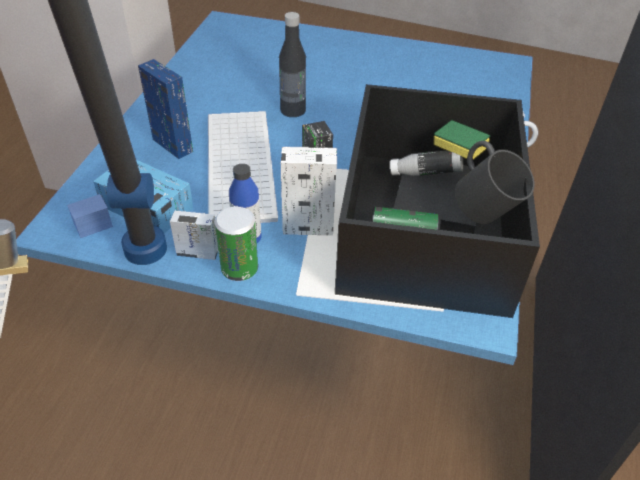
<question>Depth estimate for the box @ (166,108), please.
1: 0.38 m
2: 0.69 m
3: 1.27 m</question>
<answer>3: 1.27 m</answer>
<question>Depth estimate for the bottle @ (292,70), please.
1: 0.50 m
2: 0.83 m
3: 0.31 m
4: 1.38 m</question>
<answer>4: 1.38 m</answer>
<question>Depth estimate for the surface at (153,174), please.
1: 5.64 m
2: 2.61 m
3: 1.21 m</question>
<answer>3: 1.21 m</answer>
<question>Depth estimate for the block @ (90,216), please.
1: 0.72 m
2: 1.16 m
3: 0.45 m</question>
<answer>2: 1.16 m</answer>
